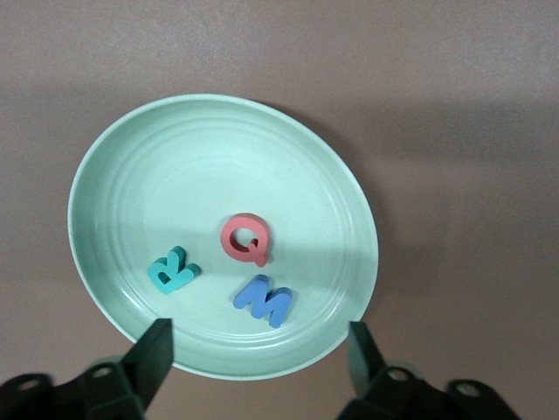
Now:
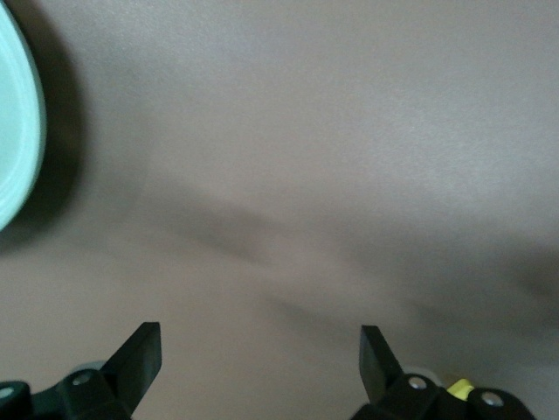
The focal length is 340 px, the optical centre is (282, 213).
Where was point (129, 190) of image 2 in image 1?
[434, 255]
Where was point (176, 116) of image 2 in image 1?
[472, 173]
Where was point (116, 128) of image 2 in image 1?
[412, 204]
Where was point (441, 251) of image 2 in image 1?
out of view
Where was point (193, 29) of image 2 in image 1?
[476, 84]
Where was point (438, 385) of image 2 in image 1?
on the gripper
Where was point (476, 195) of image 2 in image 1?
out of view
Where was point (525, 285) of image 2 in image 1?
out of view
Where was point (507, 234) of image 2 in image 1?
out of view
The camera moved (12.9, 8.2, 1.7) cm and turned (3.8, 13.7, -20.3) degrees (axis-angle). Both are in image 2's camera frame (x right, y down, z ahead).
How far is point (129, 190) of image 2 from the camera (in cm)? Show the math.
In image 1: (434, 255)
Lens distortion: small
With the camera's turn undone = (434, 255) rotated by (-3.8, -13.7, 20.3) degrees = (321, 308)
Parallax in x = 321 - 129 = 192 px
Pixels from centre = 321 - 282 = 39 px
Depth = (focal length · move right - pixels from centre · move ahead) / parallax = (340 · 12.9 - 39 · 1.7) / 192 = (4386 - 66.3) / 192 = 4319.7 / 192 = 22.5 cm
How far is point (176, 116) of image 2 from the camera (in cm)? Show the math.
In image 1: (472, 173)
Lens distortion: small
With the camera's turn undone = (472, 173) rotated by (-3.8, -13.7, 20.3) degrees = (376, 246)
Parallax in x = 376 - 176 = 200 px
Pixels from centre = 376 - 282 = 94 px
Depth = (focal length · move right - pixels from centre · move ahead) / parallax = (340 · 12.9 - 94 · 1.7) / 200 = (4386 - 159.8) / 200 = 4226.2 / 200 = 21.1 cm
